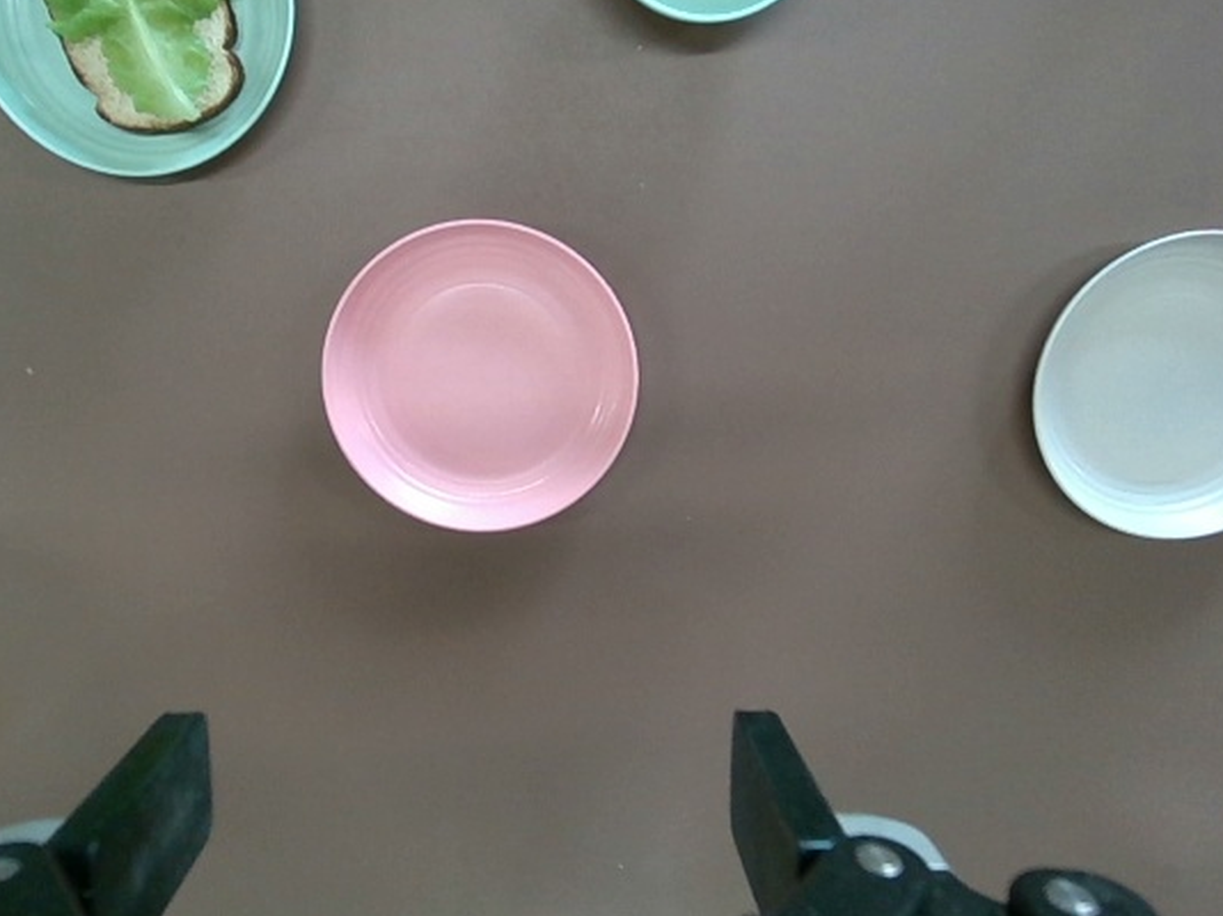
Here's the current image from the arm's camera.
If this photo were cropped to just its right half, would most of the beige plate at <1155, 381> survive the crop? -> yes
Where should a text box go to avoid covering the beige plate at <1155, 381>, left or right? -> left
